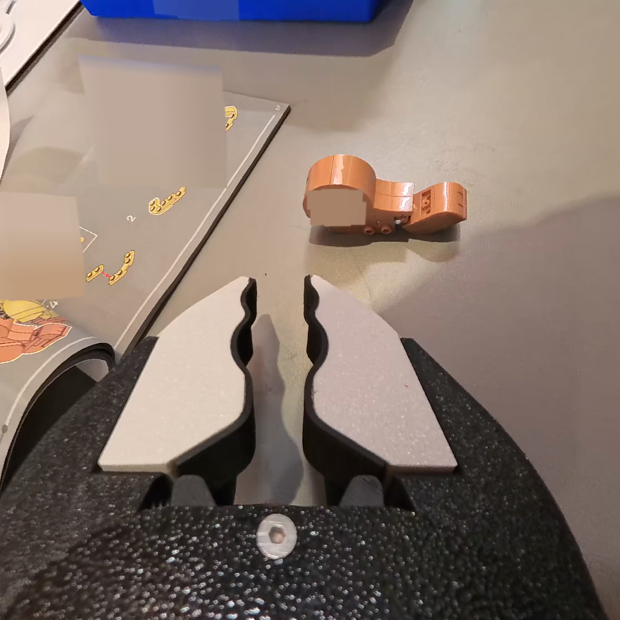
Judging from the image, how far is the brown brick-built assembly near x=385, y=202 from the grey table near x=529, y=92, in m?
0.110 meters
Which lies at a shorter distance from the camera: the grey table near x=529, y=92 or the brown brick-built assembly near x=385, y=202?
the brown brick-built assembly
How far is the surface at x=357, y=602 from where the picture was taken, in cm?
4.4 centimeters
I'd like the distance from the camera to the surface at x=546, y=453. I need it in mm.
130 millimeters
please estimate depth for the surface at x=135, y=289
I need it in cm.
17.7 centimeters
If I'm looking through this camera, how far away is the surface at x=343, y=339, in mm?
95 millimeters
